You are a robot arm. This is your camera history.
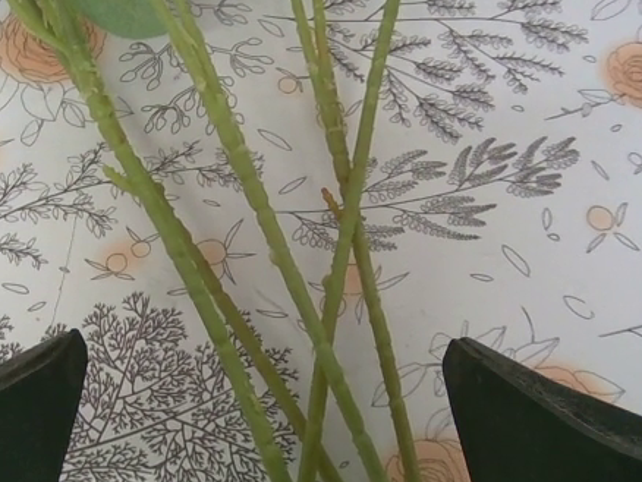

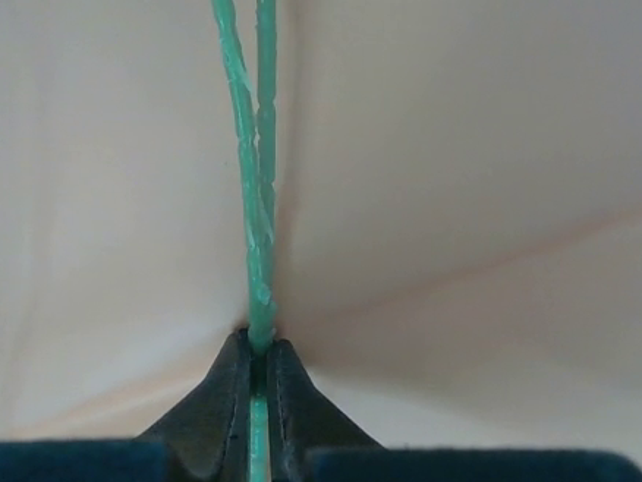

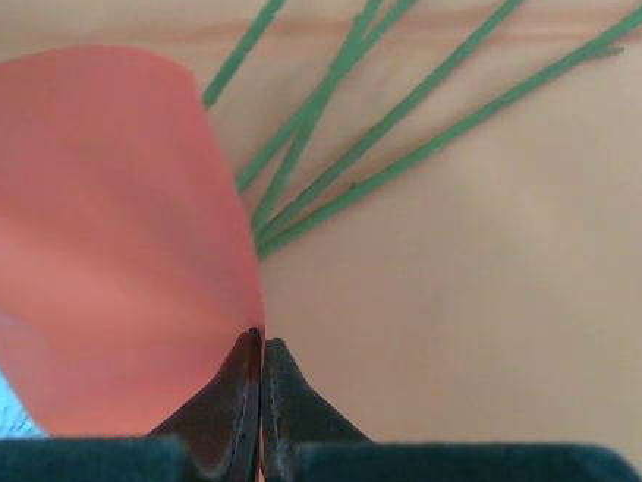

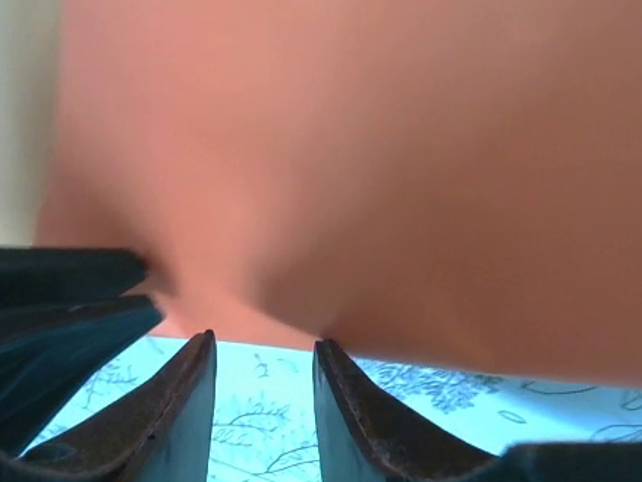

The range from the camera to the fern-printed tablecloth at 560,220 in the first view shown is 206 mm.
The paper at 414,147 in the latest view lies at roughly 127 mm from the camera.
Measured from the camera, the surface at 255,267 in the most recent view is 165 mm away.
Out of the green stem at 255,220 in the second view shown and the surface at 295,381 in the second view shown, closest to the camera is the surface at 295,381 in the second view shown.
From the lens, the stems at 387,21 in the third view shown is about 250 mm away.
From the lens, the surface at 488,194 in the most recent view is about 122 mm away.
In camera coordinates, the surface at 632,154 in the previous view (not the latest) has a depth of 261 mm.
